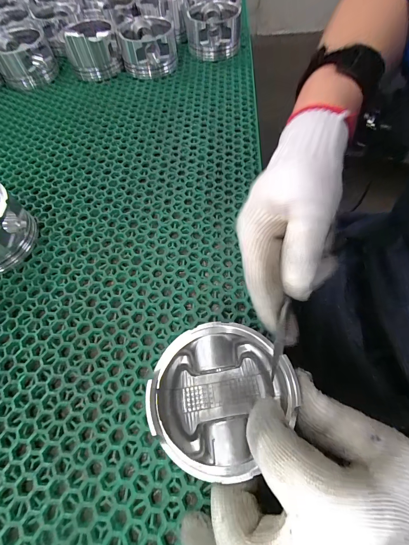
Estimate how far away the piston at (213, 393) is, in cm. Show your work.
Edge pixels: (222, 322), (222, 484)
Actual size: about 9.7 cm
Apparent size = 484 - 322 = 162 px
Focal length: about 260 px
Depth = focal length * actual size / apparent size = 260 * 9.7 / 162 = 15.6 cm
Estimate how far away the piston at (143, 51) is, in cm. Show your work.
Edge pixels: (146, 15), (146, 80)
Actual size: about 9.2 cm
Apparent size = 80 - 15 = 65 px
Depth = focal length * actual size / apparent size = 260 * 9.2 / 65 = 36.8 cm
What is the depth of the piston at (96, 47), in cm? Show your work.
Edge pixels: (84, 20), (101, 82)
Actual size: about 9.3 cm
Apparent size = sqrt((101 - 84)^2 + (82 - 20)^2) = 64 px
Depth = focal length * actual size / apparent size = 260 * 9.3 / 64 = 37.8 cm
